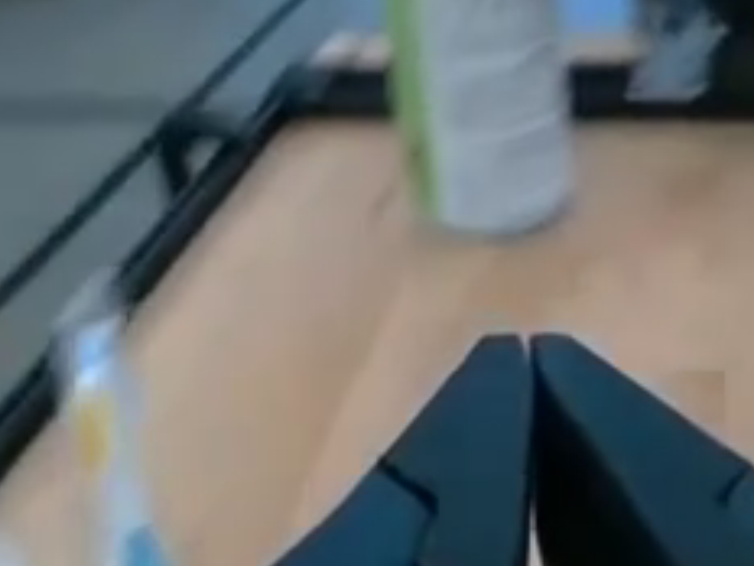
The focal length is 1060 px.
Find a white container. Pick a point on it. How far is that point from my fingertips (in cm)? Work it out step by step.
Where the fingertips would meet: at (519, 370), depth ≈ 11.0 cm
White container: at (482, 95), depth ≈ 61.3 cm
Ahead = object depth - fingertip depth = 61.3 - 11.0 = 50.3 cm
Right of the fingertips ≈ 2.5 cm
Down from the fingertips ≈ -7.1 cm
Straight-line distance = √(ahead² + right² + down²) = √(50.3² + 2.5² + (-7.1)²) = 50.9 cm
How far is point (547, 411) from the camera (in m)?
0.088
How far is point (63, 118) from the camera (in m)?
3.041
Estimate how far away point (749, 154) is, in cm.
70.8
